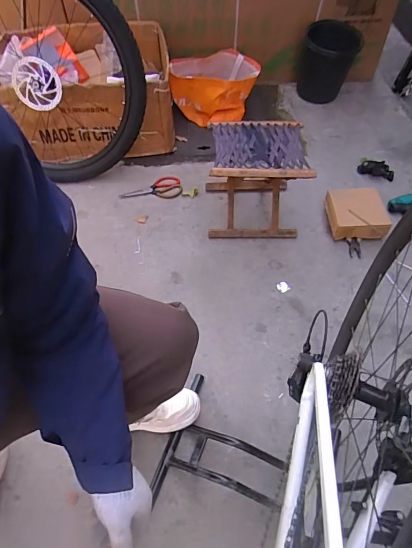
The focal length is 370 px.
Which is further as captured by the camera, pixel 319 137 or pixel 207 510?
pixel 319 137

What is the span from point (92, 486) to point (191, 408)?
0.458 meters

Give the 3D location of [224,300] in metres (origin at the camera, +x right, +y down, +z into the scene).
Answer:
(0.056, 0.081, 1.137)

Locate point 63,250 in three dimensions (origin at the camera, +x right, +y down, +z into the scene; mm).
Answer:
(-123, -20, 324)

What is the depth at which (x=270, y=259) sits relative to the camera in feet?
4.013

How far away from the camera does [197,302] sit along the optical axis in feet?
3.718

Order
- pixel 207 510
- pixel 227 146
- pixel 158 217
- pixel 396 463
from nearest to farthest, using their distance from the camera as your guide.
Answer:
pixel 396 463 < pixel 207 510 < pixel 227 146 < pixel 158 217

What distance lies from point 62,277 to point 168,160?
1255 mm

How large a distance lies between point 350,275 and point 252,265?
0.306 metres

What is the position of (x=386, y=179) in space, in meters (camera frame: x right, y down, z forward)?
(0.644, -0.339, 1.334)

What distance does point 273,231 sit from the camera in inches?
50.05

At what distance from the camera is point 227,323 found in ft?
3.614

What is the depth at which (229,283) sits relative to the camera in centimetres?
117.5

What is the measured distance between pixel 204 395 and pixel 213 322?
8.23 inches

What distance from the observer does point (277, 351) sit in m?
1.057

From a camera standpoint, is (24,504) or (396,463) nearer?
(396,463)

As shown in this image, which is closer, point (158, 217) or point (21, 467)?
point (21, 467)

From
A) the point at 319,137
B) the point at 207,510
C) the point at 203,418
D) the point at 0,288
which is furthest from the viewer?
the point at 319,137

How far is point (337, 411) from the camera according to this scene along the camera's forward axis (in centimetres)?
53.9

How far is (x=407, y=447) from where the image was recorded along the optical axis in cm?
49.0

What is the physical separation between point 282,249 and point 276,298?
0.640 ft

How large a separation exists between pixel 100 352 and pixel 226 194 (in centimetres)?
105.3

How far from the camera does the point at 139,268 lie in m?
1.232
